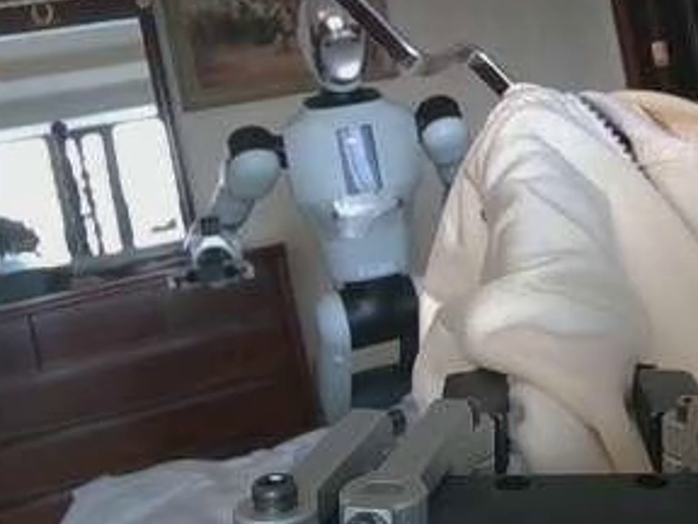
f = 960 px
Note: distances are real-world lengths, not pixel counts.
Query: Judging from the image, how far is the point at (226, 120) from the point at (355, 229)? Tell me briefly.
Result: approx 5.4 ft
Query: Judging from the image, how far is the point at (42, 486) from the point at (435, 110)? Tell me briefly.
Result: approx 5.7 ft
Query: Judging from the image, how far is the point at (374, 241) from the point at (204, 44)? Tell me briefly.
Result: approx 5.7 ft
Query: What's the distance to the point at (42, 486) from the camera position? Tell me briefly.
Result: That's 9.9 ft.
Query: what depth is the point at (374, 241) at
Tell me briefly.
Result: It's 6.7 ft away.
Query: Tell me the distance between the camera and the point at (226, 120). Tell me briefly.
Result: Approximately 11.6 ft.
